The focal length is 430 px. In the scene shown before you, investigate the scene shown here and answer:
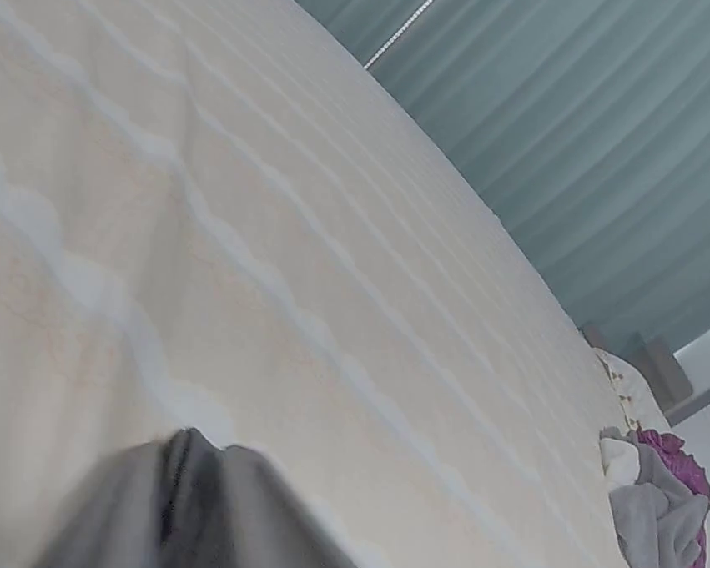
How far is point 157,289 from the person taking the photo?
13.1 centimetres

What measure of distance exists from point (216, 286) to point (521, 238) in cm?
165.6

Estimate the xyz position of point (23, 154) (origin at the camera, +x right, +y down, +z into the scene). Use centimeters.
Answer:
(-10.5, -4.2, 10.8)

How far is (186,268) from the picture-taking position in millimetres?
148

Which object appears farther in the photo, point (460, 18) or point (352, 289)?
point (460, 18)

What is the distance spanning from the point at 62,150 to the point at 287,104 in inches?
10.18

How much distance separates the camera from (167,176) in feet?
0.537

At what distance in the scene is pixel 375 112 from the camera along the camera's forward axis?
0.739m

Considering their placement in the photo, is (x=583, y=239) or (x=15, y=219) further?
(x=583, y=239)

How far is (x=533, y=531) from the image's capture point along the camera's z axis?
0.281 meters

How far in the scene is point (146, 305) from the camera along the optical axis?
0.124 m

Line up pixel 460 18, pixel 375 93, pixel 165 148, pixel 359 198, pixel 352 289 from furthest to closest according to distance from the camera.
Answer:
pixel 460 18
pixel 375 93
pixel 359 198
pixel 352 289
pixel 165 148

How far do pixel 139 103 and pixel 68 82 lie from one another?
39mm

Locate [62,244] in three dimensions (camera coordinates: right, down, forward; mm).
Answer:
(-84, -10, 107)

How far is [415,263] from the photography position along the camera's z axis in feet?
1.205

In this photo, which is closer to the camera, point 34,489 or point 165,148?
point 34,489

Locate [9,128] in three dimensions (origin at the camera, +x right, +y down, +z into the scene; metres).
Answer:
(-0.113, -0.052, 0.107)

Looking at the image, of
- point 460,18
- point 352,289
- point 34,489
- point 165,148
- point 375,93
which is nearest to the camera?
point 34,489

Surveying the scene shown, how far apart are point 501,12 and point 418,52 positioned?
0.310m

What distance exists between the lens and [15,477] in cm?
6.9

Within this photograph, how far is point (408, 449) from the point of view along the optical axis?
0.207 metres

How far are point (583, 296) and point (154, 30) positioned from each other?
183.9 cm

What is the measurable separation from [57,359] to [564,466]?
465mm
